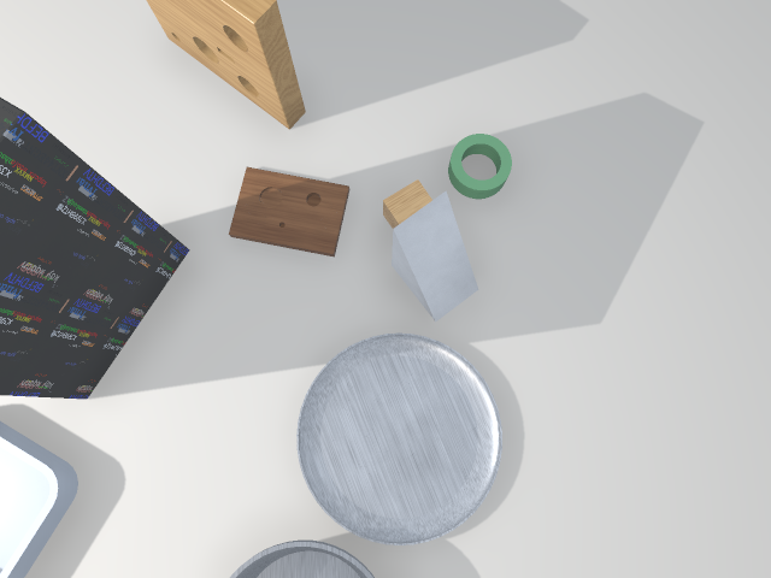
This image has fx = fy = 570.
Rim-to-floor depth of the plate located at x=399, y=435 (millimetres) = 8
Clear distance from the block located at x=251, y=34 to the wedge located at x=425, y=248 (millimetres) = 148
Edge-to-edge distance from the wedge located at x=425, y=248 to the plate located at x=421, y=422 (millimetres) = 18
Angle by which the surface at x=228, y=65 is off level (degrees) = 90
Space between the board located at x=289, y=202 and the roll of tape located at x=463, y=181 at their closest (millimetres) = 84
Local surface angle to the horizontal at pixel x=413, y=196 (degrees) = 0
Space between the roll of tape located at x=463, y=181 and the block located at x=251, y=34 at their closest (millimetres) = 132
